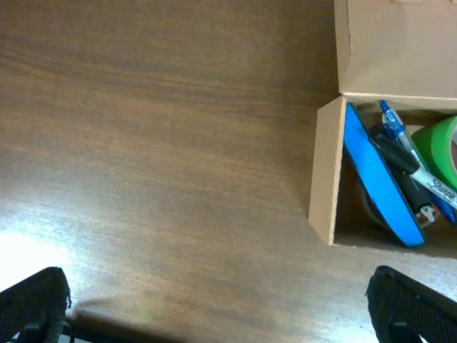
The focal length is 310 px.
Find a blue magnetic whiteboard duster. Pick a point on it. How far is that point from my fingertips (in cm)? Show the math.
Where the fingertips would meet: pixel (219, 281), depth ≈ 9.5 cm
Blue magnetic whiteboard duster: pixel (381, 187), depth ≈ 28.5 cm
Forward = object depth − fingertip depth = 28.5 − 9.5 = 19.0 cm
Right of the fingertips ≈ 14.8 cm
Down from the fingertips ≈ -2.0 cm
Straight-line distance = √(forward² + right² + down²) = √(19.0² + 14.8² + (-2.0)²) = 24.2 cm
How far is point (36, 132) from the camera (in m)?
0.406
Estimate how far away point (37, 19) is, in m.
0.394
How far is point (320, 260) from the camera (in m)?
0.376
